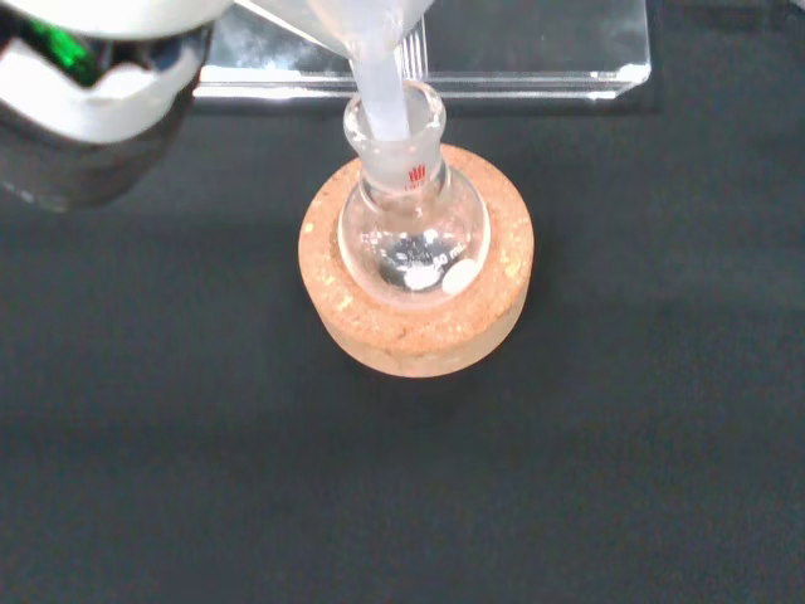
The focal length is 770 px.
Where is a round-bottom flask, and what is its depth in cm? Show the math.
Position in the image: (415, 235)
Opposite edges: (338, 225), (461, 174)
Span in the image = √((461 - 338)² + (225 - 174)²) = 133 px
Real span ≈ 4.3 cm
Depth = focal length × real span / span in the image = 770 × 4.3 / 133 = 24.9 cm
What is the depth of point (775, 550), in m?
0.24
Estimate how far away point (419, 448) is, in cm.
25.6
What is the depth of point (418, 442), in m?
0.26
